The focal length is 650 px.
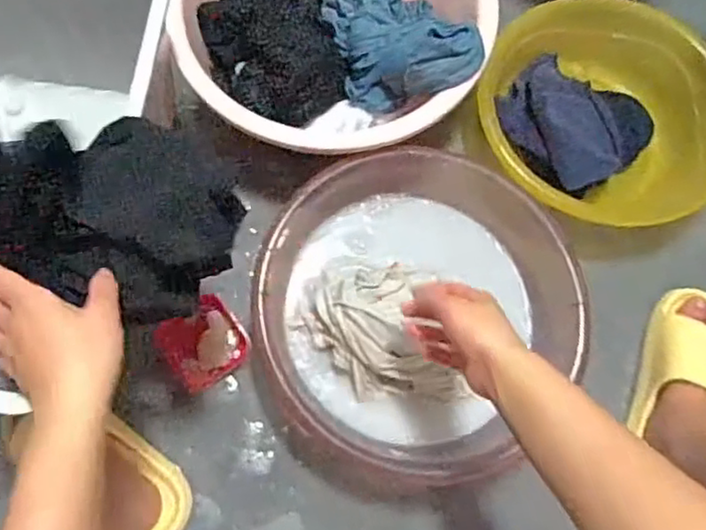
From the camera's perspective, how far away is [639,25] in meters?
0.856

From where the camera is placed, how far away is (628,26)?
0.863 meters

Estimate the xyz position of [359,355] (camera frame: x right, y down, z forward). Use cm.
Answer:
(0.2, 9.2, 71.8)

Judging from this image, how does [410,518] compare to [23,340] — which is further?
[410,518]

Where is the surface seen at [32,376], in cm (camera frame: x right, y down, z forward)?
(-20.8, 7.1, 40.8)

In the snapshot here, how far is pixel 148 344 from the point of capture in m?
0.754

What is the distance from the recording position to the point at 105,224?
0.518m

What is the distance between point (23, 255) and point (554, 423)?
40.5 centimetres

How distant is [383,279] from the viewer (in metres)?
0.759

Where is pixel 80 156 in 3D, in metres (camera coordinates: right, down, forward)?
(-0.228, -0.090, 0.510)

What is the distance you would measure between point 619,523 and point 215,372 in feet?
1.598

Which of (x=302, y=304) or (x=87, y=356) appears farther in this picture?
(x=302, y=304)

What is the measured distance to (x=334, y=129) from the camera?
809 mm

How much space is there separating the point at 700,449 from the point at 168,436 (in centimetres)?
56.3

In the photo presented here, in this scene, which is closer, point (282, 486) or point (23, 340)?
point (23, 340)

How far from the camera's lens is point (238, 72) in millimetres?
791

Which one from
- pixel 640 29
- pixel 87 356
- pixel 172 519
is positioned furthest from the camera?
pixel 640 29

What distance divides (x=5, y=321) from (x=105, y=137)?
7.02 inches

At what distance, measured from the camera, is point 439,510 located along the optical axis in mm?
797

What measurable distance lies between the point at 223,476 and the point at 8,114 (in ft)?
1.726

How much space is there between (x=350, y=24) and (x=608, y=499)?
0.571 meters

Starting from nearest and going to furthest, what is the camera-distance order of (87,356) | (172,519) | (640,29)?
(87,356), (172,519), (640,29)

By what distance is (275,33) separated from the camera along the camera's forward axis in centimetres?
77.7
